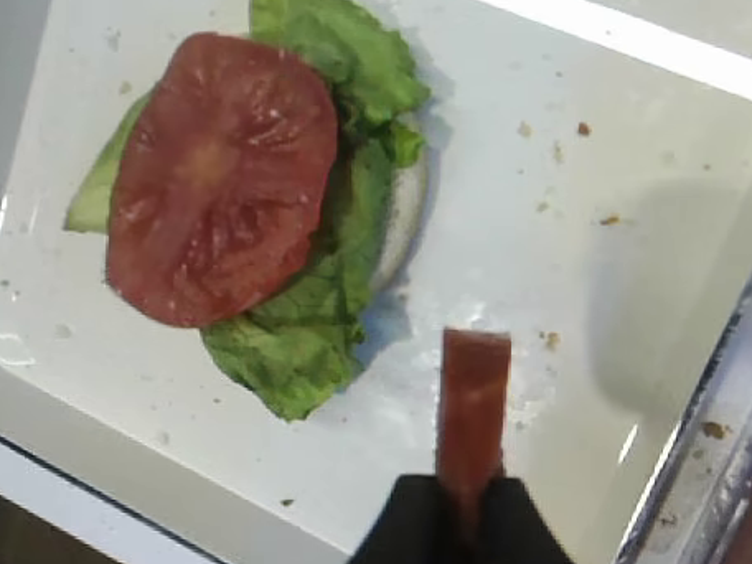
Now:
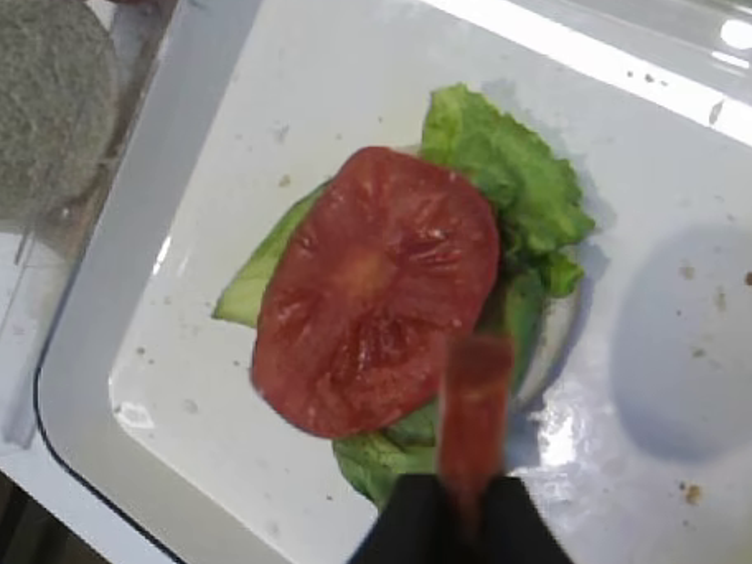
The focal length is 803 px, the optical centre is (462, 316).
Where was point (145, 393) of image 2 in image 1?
[16, 325]
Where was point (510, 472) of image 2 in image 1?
[385, 348]
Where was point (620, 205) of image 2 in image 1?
[456, 73]
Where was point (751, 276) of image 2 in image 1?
[582, 126]
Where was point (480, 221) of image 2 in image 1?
[315, 96]
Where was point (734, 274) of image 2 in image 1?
[567, 127]
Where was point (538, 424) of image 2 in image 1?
[405, 298]
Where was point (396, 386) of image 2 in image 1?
[253, 269]
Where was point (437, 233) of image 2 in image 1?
[274, 112]
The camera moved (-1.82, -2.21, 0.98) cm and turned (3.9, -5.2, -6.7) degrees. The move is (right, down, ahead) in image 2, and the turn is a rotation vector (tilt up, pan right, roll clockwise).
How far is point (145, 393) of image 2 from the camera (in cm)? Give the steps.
Match in image 1: (16, 325)
Lens distortion: small
Without the rotation = (16, 325) rotated by (-3.9, 5.2, 6.7) degrees = (105, 332)
Parallax in y = 332 − 393 = -61 px
Pixels from centre = 332 − 316 = 16 px
Depth = (focal length × move down − pixels from centre × move ahead) ÷ parallax = (803 × (-2.21) − 16 × 0.98) ÷ (-61) = (-1774.63 − 15.68) ÷ (-61) = -1790.31 ÷ (-61) = 29.3 cm
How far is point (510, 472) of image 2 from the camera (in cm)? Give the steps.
Match in image 1: (385, 348)
Lens distortion: small
Without the rotation = (385, 348) rotated by (-3.9, 5.2, 6.7) degrees = (451, 398)
Parallax in y = 398 − 472 = -74 px
Pixels from centre = 398 − 316 = 82 px
Depth = (focal length × move down − pixels from centre × move ahead) ÷ parallax = (803 × (-2.21) − 82 × 0.98) ÷ (-74) = (-1774.63 − 80.36) ÷ (-74) = -1854.99 ÷ (-74) = 25.1 cm
